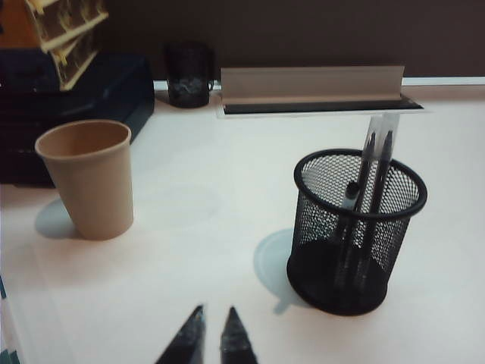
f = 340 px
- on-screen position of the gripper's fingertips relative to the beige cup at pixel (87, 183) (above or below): below
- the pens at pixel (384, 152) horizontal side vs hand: right
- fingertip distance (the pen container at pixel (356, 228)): 5.8 inches
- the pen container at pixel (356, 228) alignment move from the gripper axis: 3.0 inches to the right and 2.1 inches down
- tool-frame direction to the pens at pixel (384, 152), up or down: down
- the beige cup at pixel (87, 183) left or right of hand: left
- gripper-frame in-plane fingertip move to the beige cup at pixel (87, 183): 5.0 inches to the left and 2.3 inches down
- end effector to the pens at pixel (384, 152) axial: 7.0 inches
